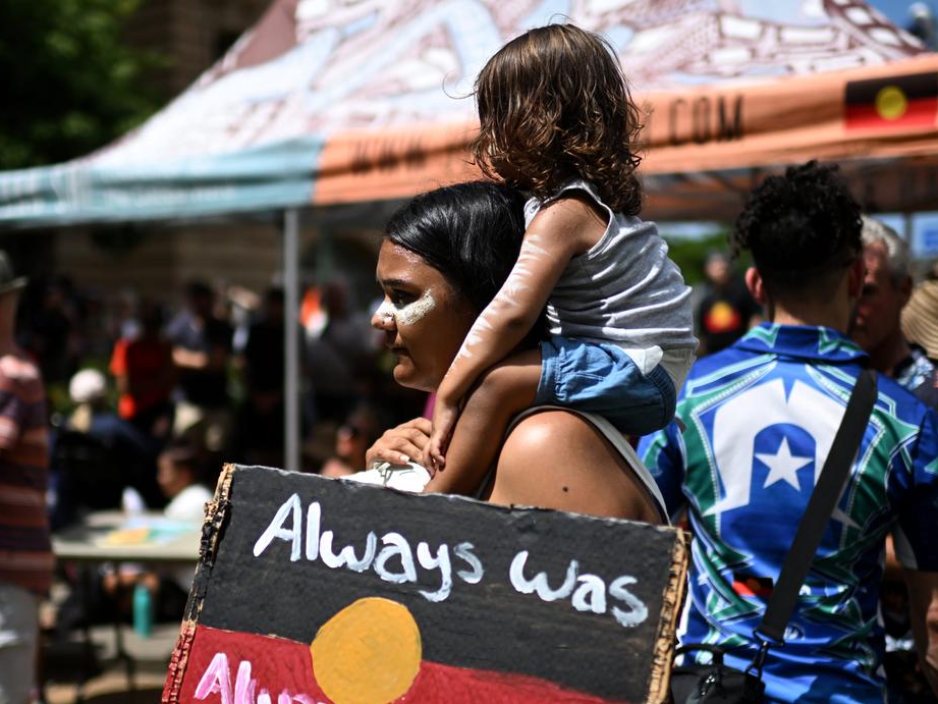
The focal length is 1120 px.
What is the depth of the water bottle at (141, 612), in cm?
696.5
